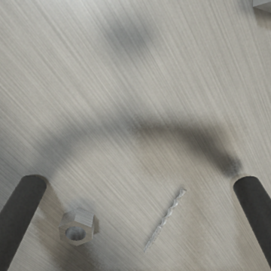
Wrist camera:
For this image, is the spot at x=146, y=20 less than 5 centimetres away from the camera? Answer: No
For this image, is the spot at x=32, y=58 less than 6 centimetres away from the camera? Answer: No
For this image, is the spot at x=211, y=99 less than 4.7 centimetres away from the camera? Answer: No
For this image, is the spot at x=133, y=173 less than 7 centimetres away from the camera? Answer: No
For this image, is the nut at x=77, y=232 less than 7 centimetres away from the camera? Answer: No
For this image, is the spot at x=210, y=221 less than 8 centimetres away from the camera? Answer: No
